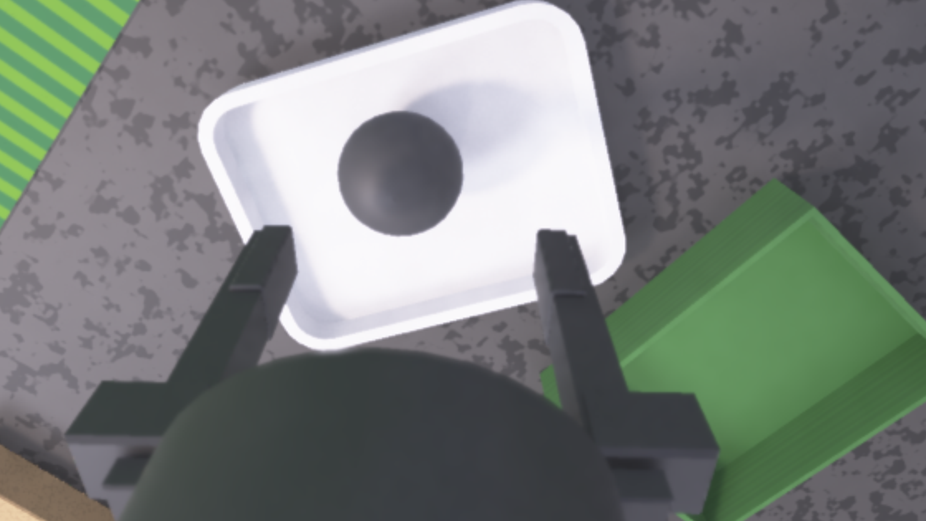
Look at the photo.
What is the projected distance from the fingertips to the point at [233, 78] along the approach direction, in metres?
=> 0.074 m
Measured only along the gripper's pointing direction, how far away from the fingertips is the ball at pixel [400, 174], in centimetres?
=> 2.9 cm
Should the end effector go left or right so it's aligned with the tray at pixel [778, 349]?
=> right
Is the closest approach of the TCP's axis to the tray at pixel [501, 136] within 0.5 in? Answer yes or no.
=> no
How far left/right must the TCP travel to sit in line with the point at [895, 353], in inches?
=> 7.7 in right
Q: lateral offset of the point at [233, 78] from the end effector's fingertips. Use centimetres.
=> 7.0 cm left
